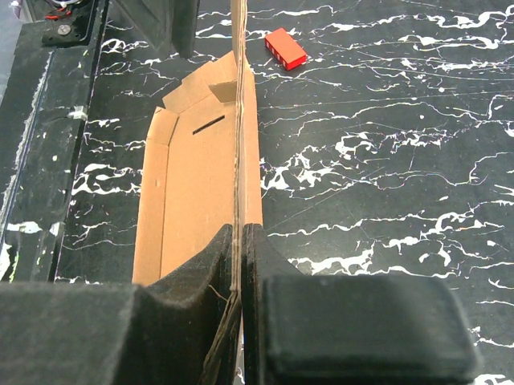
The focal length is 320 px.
- How wide is the red block located at <283, 46> from the gripper's point of view in cm? Digits only.
= 3.2
- How far off is the red block located at <283, 46> from whoever took this picture in cm? Digits only.
= 40.6
